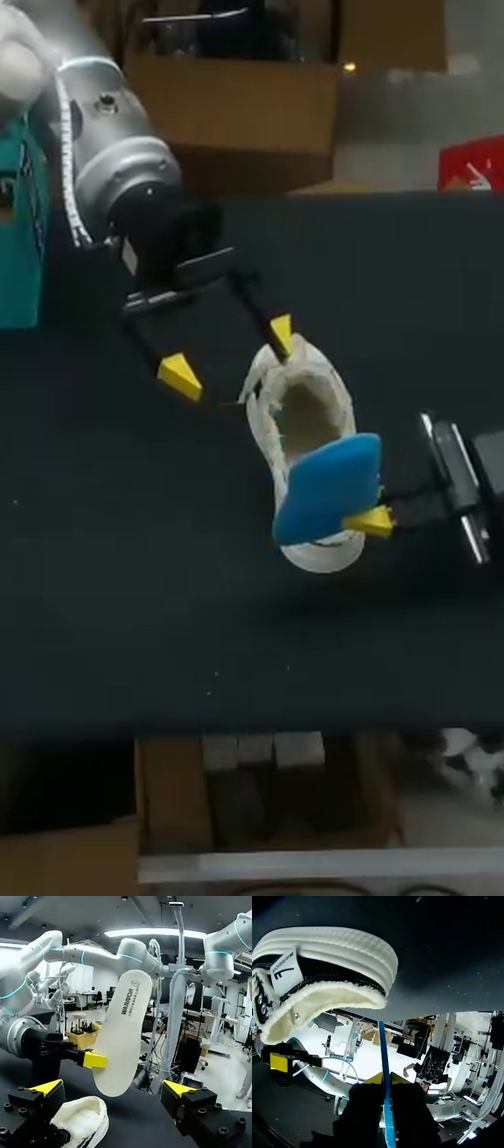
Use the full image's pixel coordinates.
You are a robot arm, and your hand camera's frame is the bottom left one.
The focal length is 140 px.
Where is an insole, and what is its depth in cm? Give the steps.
Pixel: (121, 1033)
Edges: (99, 1028), (140, 1036)
Size in pixels = √((140 - 99)² + (1036 - 1028)²) = 42 px
Actual size ≈ 7.6 cm
Distance from the camera = focal length × actual size / size in pixels = 140 × 7.6 / 42 = 25.3 cm
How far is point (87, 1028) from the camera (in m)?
2.477
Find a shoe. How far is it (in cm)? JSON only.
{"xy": [66, 1139], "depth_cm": 10.4}
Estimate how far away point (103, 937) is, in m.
4.272
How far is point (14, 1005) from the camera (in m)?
0.310
